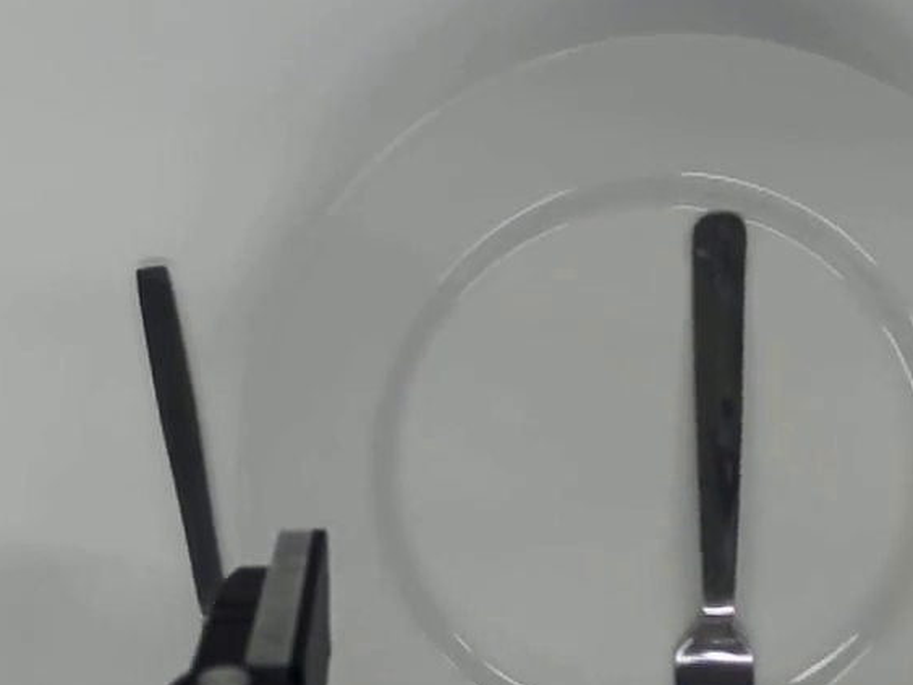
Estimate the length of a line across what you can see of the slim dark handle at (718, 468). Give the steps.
Physical size ≈ 12.2 cm
Edge pixels: (718, 212), (718, 608)
Apparent size = 608 − 212 = 396 px
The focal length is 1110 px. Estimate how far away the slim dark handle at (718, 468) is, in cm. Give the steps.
Distance from the camera = focal length × physical size ÷ apparent size = 1110 × 12.2 ÷ 396 = 34.2 cm
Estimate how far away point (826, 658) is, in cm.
35.3
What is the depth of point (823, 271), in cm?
33.8
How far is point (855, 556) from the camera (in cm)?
34.9
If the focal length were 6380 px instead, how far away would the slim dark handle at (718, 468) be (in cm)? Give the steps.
Distance from the camera = focal length × physical size ÷ apparent size = 6380 × 12.2 ÷ 396 = 196.6 cm
